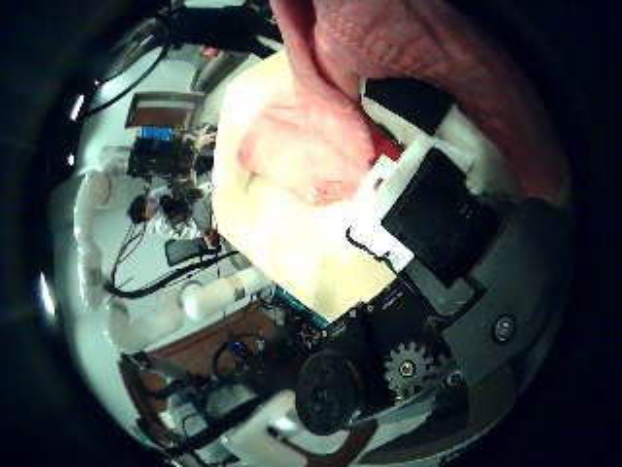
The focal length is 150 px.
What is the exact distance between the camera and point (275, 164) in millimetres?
356

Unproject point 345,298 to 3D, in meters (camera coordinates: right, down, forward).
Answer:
(0.089, 0.159, 0.311)

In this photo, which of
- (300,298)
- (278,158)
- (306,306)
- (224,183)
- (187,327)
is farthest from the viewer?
(187,327)

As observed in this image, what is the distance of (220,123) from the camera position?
1.777ft

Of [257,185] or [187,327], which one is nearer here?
[257,185]

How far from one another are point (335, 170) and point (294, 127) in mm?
145

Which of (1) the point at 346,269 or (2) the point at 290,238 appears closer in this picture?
(1) the point at 346,269

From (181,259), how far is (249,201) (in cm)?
153.0

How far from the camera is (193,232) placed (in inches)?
51.10

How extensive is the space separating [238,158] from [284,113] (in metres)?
0.258

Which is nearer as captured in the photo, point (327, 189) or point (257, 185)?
point (327, 189)

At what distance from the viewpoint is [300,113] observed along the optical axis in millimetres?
265

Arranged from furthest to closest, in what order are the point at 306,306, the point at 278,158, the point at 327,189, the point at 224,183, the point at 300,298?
the point at 224,183 > the point at 306,306 > the point at 300,298 > the point at 278,158 > the point at 327,189

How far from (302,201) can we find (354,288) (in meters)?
0.228

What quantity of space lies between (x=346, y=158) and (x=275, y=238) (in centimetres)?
28.4

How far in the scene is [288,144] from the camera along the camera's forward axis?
31.3cm

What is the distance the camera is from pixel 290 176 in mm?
335

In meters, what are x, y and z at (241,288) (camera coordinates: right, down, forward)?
(-0.215, 0.200, 0.446)

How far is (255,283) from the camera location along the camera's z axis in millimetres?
488

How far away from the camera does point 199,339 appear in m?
1.043

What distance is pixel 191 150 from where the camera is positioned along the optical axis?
0.244m

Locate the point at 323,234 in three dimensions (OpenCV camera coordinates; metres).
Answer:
(0.038, 0.011, 0.316)

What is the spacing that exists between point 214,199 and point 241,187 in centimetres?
30.5
